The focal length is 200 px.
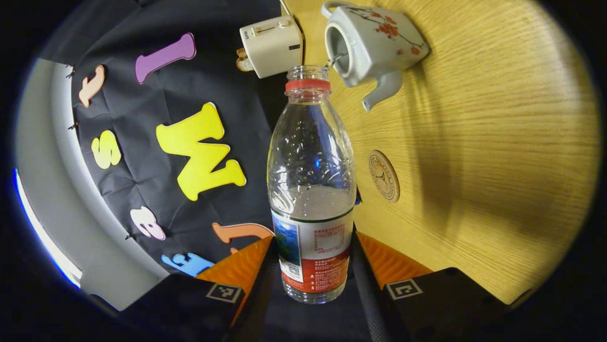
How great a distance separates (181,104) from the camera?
0.592 metres

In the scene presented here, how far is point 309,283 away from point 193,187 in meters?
0.701

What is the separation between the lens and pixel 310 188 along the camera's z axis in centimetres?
10.3

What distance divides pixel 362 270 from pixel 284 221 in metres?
0.056

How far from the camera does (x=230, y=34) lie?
0.543m

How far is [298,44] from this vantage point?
1.265ft

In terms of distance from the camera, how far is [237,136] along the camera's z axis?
0.623 meters

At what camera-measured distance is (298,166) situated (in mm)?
102

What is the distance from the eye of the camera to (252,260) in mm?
105

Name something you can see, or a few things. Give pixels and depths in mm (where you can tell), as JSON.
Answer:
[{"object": "wooden bench", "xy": [477, 145]}, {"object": "white teapot", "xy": [370, 49]}, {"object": "round coaster", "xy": [383, 175]}, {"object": "clear plastic water bottle", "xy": [311, 175]}, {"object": "white toaster", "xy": [271, 45], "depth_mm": 369}]

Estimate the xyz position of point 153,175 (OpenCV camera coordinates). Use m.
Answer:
(-0.648, 0.037, 0.669)

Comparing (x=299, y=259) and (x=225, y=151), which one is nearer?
(x=299, y=259)

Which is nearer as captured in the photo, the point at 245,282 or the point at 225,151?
the point at 245,282

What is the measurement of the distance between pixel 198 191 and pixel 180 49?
64.8 cm

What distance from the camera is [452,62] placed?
0.083 m

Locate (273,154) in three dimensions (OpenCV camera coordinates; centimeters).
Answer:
(-1.7, -1.0, 11.0)

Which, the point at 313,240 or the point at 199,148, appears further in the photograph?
the point at 199,148

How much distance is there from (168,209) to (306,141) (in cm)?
90.5
